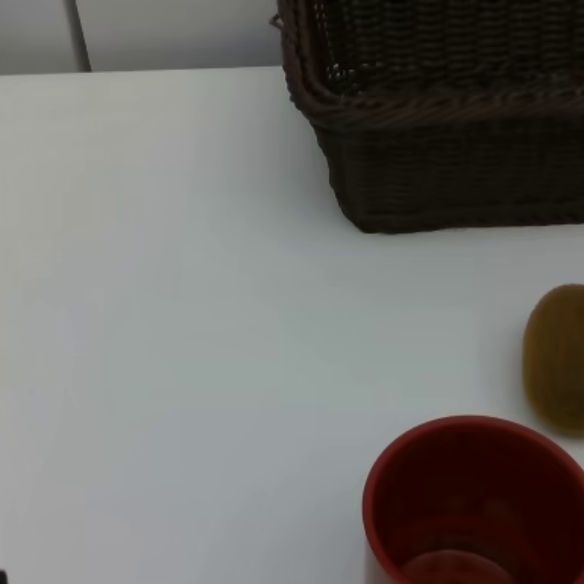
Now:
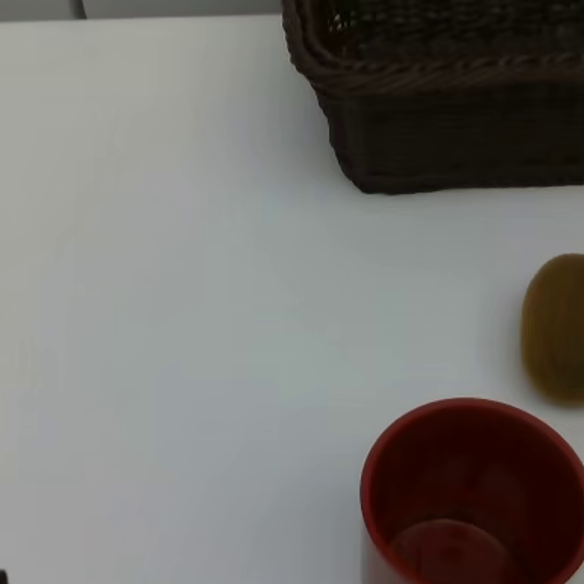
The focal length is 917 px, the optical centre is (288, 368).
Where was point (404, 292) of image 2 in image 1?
[405, 325]
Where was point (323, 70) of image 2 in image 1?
[322, 107]
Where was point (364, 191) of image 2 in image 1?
[365, 231]
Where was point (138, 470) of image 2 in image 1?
[137, 500]
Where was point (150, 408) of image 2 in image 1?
[150, 439]
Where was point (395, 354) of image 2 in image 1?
[396, 385]
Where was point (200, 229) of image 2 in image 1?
[202, 267]
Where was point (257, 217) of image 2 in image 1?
[258, 255]
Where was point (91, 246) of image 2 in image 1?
[94, 283]
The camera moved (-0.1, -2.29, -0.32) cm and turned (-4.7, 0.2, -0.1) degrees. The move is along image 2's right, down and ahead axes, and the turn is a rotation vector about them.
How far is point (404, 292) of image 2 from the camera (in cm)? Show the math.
Match in image 1: (405, 325)
Lens distortion: small
Without the rotation = (405, 325) rotated by (4.7, -0.2, 0.1) degrees = (403, 249)
Parallax in y = 249 - 292 = -43 px
Pixels from centre = 249 - 368 = -119 px
Depth = (focal length × move down - pixels from centre × move ahead) / parallax = (917 × (-2.29) - (-119) × (-0.32)) / (-43) = (-2099.93 - 38.08) / (-43) = -2138.01 / (-43) = 49.7 cm
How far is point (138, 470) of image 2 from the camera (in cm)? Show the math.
Match in image 1: (137, 500)
Lens distortion: small
Without the rotation = (137, 500) rotated by (4.7, -0.2, 0.1) degrees = (135, 424)
Parallax in y = 424 - 470 = -46 px
Pixels from centre = 424 - 368 = 56 px
Depth = (focal length × move down - pixels from centre × move ahead) / parallax = (917 × (-2.29) - 56 × (-0.32)) / (-46) = (-2099.93 - (-17.92)) / (-46) = -2082.01 / (-46) = 45.3 cm
